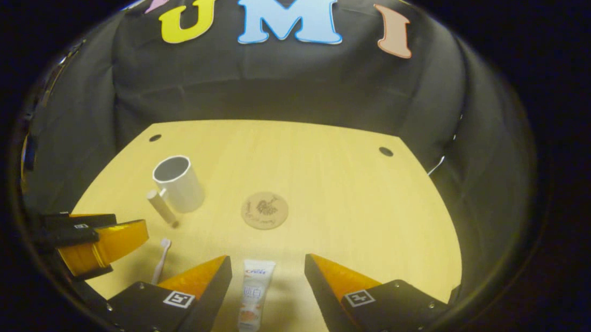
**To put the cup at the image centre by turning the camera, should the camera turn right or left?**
left

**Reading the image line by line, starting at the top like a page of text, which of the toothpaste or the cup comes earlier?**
the cup

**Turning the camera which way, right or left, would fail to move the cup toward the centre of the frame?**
right

